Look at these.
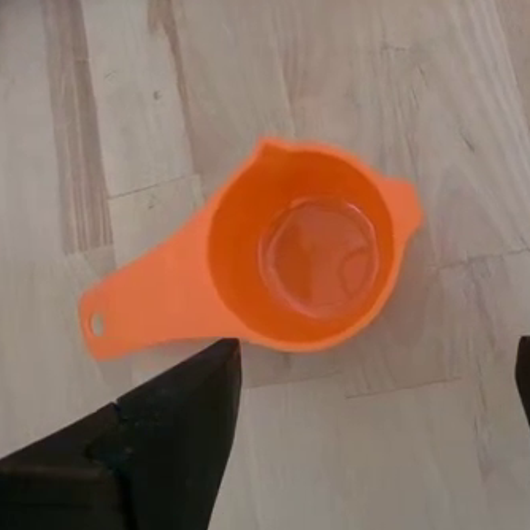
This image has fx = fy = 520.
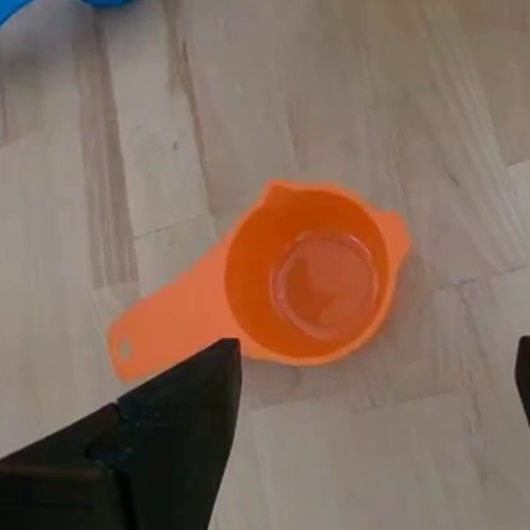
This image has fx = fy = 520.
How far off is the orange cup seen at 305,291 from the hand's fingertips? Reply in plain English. Distance is 13.1 cm.
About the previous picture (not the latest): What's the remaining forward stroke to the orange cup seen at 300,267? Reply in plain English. About 10.5 cm along the axis.
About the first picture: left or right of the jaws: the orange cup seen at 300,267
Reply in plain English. Confirmed: left.
